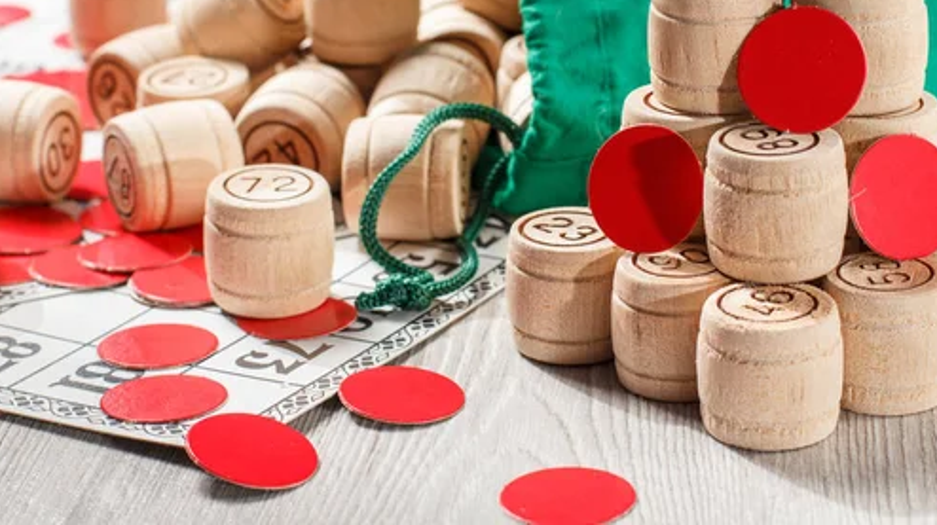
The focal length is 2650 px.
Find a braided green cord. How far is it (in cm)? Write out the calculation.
Location: (368, 217)
Edge pixels: (387, 306), (480, 105)
Apparent size = √((480 - 387)² + (306 - 105)²) = 221 px
Actual size ≈ 4.2 cm
Depth = focal length · actual size / apparent size = 2650 · 4.2 / 221 = 50.4 cm
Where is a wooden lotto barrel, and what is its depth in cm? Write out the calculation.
Location: (769, 366)
Edge pixels: (767, 287), (772, 450)
Apparent size = √((772 - 767)² + (450 - 287)²) = 163 px
Actual size ≈ 2.7 cm
Depth = focal length · actual size / apparent size = 2650 · 2.7 / 163 = 43.9 cm
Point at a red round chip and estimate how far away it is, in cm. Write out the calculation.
Location: (253, 452)
Edge pixels: (186, 438), (317, 465)
Apparent size = √((317 - 186)² + (465 - 438)²) = 134 px
Actual size ≈ 2.2 cm
Depth = focal length · actual size / apparent size = 2650 · 2.2 / 134 = 43.5 cm
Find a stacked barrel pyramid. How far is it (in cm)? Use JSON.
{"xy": [780, 186], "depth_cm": 44.3}
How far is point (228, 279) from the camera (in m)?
0.49
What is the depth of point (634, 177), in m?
0.46
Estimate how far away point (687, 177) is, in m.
0.46
